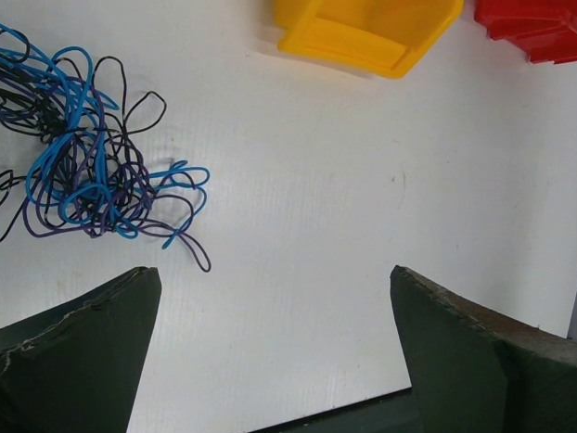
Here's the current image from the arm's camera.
1. Going sideways, which direction moves the gripper away from the glossy yellow plastic bin at (371, 34): right or left?
A. left
B. right
A
2. which way must the red two-compartment bin at (565, 31) travel sideways to end up centred in the photo?
A. right
B. left
B
3. Determine whether a 0.2 metres forward translation of the gripper moves the fingertips beyond the point level with the red two-compartment bin at (565, 31).
A. No
B. Yes
A
